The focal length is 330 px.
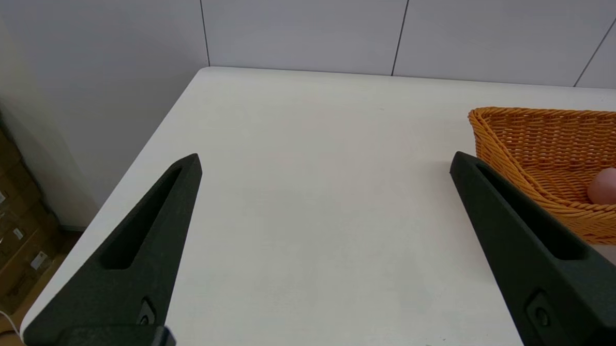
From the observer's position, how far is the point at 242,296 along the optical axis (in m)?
0.31

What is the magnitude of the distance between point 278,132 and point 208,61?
12.10 inches

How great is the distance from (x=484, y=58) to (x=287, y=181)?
20.97 inches

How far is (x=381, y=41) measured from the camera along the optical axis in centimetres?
67.2

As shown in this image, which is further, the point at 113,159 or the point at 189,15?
the point at 113,159

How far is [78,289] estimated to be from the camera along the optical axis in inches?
2.60

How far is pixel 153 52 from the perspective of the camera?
0.70m

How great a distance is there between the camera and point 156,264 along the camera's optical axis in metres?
0.08

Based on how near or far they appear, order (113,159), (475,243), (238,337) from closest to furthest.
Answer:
(238,337)
(475,243)
(113,159)

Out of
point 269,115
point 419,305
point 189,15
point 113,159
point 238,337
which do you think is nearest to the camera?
point 238,337

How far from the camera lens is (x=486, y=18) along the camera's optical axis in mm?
643

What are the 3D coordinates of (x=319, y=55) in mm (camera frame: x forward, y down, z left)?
(695, -244, -24)

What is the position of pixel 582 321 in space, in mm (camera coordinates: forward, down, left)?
(65, 30, -54)

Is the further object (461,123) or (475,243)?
(461,123)

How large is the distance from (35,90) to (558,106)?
1147mm

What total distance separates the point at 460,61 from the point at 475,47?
38 mm

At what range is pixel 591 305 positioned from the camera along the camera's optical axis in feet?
0.21

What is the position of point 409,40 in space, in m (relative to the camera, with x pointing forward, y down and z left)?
(0.672, -0.268, -0.204)

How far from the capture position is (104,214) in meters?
0.37

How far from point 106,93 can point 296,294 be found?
2.348 feet

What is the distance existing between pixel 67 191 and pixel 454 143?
107.3 centimetres

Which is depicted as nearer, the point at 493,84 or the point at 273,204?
the point at 273,204

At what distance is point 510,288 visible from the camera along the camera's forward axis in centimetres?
8.9
